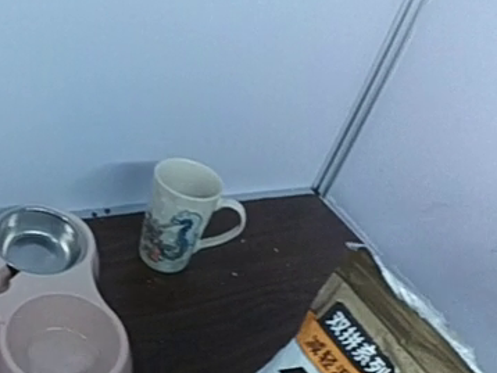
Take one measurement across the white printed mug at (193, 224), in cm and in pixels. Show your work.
Actual size ~ 14.3 cm
Edge pixels: (185, 266), (206, 166)
Size in the image = sqrt((206 - 185)**2 + (266 - 166)**2) = 102 px
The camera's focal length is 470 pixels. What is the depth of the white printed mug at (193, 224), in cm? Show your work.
Distance = focal length * actual size / size in the image = 470 * 14.3 / 102 = 65.9 cm
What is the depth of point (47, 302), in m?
0.499
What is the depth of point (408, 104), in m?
0.822
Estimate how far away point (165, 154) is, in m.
0.735
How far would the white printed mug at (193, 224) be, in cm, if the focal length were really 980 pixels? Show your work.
Distance = focal length * actual size / size in the image = 980 * 14.3 / 102 = 137.4 cm
